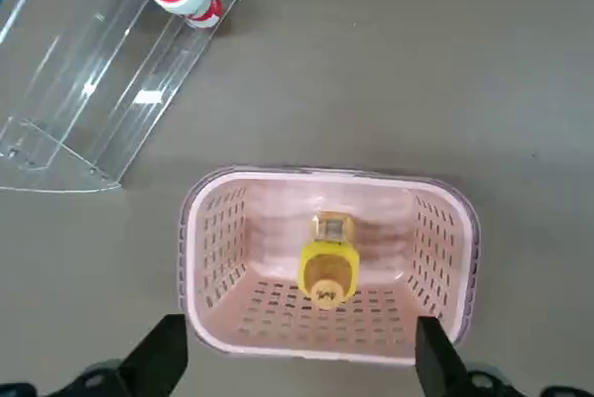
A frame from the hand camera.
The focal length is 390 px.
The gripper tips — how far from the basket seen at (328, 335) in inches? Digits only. 12.2
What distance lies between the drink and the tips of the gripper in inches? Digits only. 8.7
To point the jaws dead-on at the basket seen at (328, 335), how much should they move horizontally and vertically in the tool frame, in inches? right by 0.3, down by 5.8
